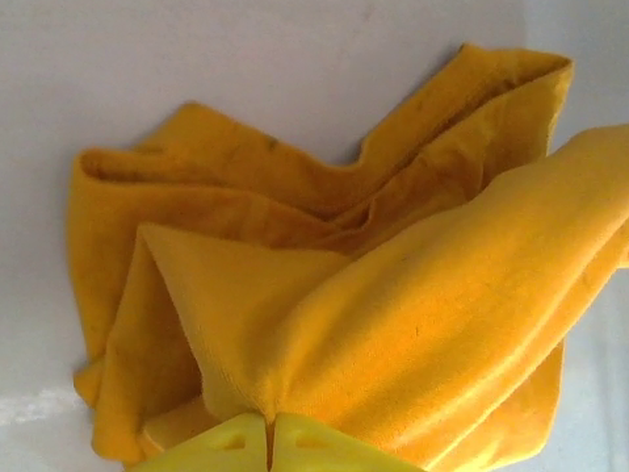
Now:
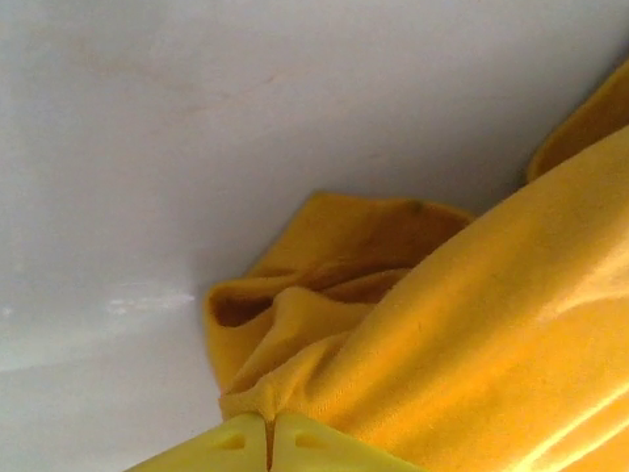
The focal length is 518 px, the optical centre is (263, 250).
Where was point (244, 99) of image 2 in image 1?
out of view
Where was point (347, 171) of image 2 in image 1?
[41, 223]
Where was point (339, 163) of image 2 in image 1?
[31, 217]
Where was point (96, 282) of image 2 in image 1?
out of view
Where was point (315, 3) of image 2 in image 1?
out of view
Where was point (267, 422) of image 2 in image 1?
on the gripper
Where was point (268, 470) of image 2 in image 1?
on the gripper
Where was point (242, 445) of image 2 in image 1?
on the gripper
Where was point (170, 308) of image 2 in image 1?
out of view
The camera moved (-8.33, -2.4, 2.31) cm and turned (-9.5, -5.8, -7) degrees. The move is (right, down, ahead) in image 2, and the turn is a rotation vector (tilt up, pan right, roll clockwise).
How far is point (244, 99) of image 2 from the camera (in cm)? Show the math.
Match in image 1: out of view, so can't triangulate
Depth ≈ 14.5 cm
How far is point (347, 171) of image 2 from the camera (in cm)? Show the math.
Match in image 1: (41, 223)
Lens distortion: small
With the camera's turn undone = (41, 223) rotated by (9.5, 5.8, 7) degrees = (106, 114)
Parallax in x = 106 - 347 = -241 px
Pixels from centre = 106 - 263 = -157 px
Depth = (focal length * move right - pixels from centre * move ahead) / parallax = (518 * (-8.33) - (-157) * 2.31) / (-241) = (-4314.94 - (-362.67)) / (-241) = -3952.27 / (-241) = 16.4 cm
